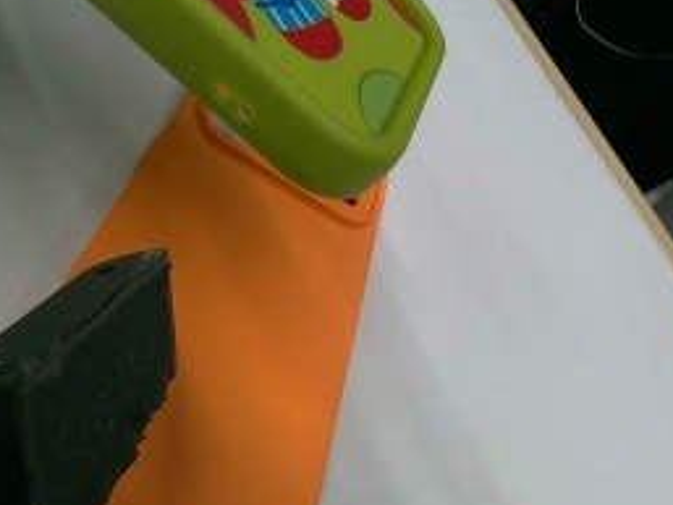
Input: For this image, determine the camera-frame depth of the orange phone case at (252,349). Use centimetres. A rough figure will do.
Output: Looks like 15 centimetres.
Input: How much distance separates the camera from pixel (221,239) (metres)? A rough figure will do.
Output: It's about 0.16 metres away.
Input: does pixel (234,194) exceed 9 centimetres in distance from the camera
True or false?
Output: true
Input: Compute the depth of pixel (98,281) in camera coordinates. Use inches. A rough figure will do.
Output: Close to 3 inches.
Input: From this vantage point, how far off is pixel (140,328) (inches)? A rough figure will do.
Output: About 3 inches.
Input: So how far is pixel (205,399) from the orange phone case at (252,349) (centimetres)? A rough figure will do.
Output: approx 2 centimetres
